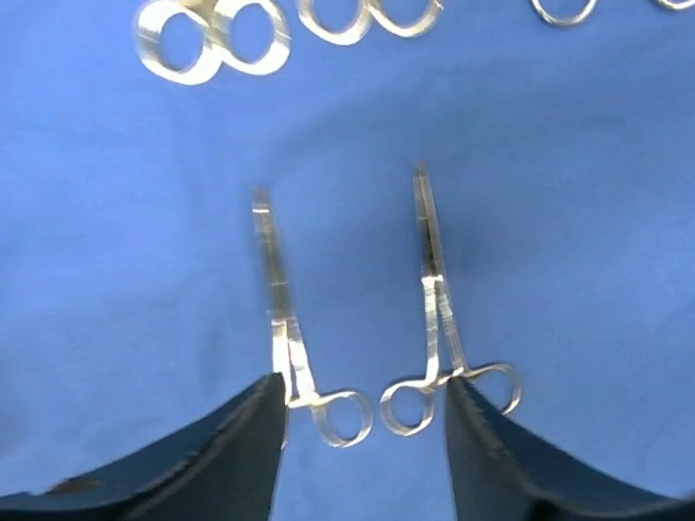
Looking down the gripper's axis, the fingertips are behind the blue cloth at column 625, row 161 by 115 millimeters.
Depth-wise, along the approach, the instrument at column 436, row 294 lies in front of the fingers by 81 millimeters.
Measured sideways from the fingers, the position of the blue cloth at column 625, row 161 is 105 millimeters right.
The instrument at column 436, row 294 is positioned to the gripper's right.
